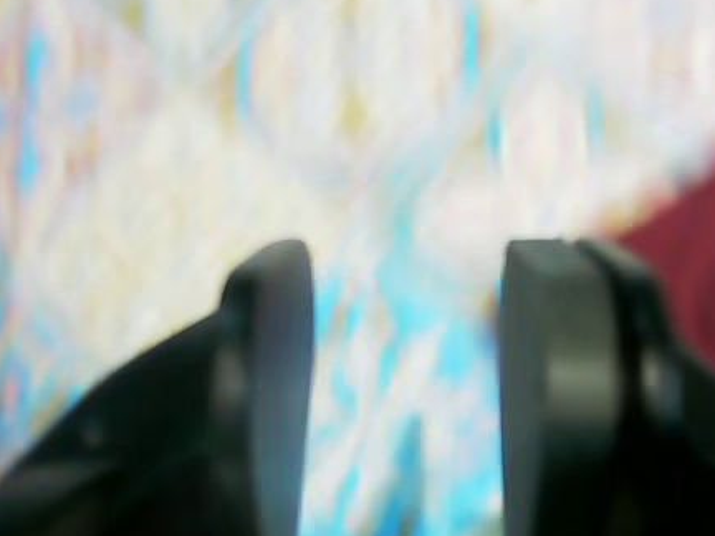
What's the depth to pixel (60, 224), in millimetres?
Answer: 334mm
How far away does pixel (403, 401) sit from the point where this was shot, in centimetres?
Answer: 27cm
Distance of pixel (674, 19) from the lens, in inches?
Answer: 11in
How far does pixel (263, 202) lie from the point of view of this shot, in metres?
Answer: 0.31m
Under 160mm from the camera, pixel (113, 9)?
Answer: No
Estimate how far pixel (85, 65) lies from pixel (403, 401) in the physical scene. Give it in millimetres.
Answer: 183mm
